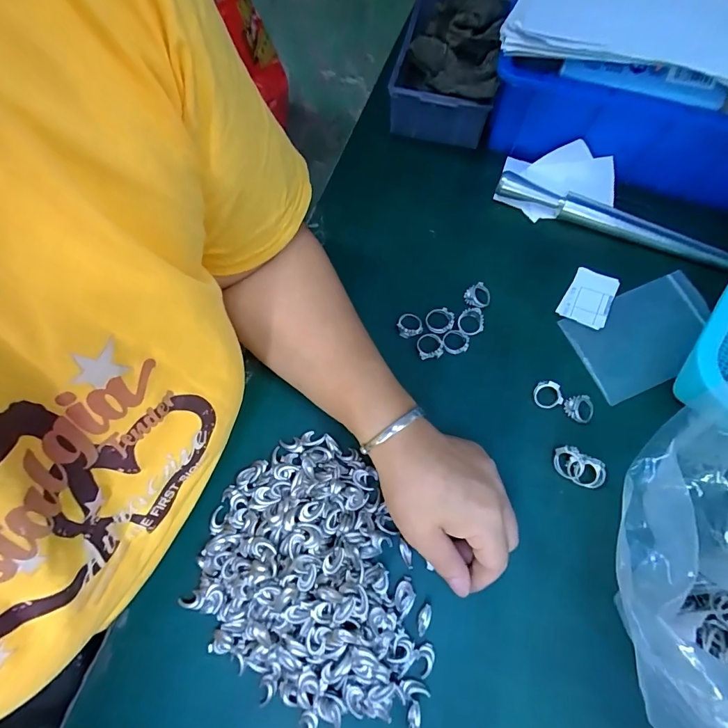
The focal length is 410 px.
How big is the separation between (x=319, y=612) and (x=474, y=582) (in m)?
0.105

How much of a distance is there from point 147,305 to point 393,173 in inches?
12.34

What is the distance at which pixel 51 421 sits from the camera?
0.169m

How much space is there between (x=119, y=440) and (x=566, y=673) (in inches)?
12.37

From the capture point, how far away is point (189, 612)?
0.289 metres

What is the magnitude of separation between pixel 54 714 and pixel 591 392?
1.601 feet

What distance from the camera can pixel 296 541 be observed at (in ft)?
0.926

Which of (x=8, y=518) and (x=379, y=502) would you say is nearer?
(x=8, y=518)

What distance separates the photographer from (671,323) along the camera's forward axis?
345 millimetres

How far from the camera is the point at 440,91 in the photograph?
378 millimetres

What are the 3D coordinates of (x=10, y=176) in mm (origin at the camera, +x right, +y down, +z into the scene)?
(-103, -55, 118)

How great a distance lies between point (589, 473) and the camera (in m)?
0.303

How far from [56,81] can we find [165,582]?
0.304 metres

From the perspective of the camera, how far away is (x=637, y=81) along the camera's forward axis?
0.305 meters

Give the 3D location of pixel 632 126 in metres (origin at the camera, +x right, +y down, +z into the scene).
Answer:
(0.220, -0.195, 0.333)

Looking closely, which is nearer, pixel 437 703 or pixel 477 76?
pixel 437 703

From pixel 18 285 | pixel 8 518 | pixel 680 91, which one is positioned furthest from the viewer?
pixel 680 91

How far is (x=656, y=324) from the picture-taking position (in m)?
0.345

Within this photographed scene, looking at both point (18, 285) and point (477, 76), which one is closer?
point (18, 285)

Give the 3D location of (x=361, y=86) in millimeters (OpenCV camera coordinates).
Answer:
(-11, -1246, 1824)

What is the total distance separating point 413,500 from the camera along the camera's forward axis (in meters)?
0.253

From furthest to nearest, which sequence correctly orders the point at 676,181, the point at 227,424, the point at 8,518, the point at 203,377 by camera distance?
1. the point at 676,181
2. the point at 227,424
3. the point at 203,377
4. the point at 8,518

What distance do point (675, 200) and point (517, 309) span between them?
19.3 cm
